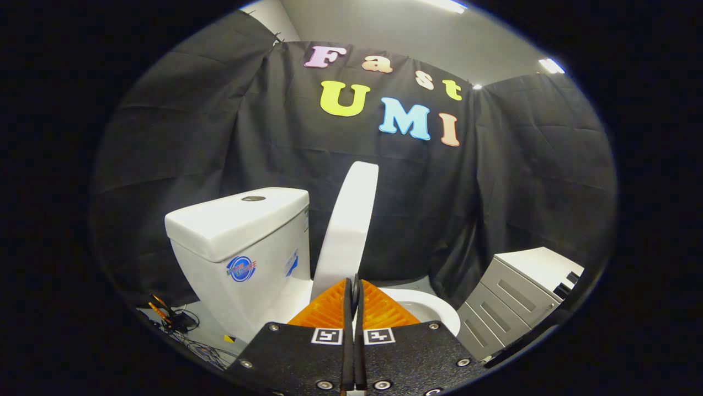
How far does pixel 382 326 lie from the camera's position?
7.7cm

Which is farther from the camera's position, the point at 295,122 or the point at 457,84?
the point at 457,84

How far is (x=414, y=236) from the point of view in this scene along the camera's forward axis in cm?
102.7

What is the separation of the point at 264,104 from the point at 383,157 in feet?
2.63

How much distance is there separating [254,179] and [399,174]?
0.79 meters

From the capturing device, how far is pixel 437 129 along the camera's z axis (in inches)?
41.07

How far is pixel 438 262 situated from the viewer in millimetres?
1073

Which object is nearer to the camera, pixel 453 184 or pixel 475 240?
pixel 475 240

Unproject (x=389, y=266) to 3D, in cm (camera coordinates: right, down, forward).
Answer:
(23.4, 48.0, 102.0)

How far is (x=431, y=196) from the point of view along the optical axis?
3.379 ft

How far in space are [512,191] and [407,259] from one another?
2.712ft

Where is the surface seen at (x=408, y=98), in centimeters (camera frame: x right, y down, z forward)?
(37.8, -79.3, 102.2)

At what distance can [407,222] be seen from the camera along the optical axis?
3.322ft

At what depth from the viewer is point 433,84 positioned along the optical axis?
1.07 metres

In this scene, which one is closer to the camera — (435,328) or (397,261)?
(435,328)

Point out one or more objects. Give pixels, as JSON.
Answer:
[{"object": "grey drawer cabinet", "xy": [512, 297]}]

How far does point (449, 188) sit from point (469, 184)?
0.16 m

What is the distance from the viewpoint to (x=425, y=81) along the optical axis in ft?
3.47
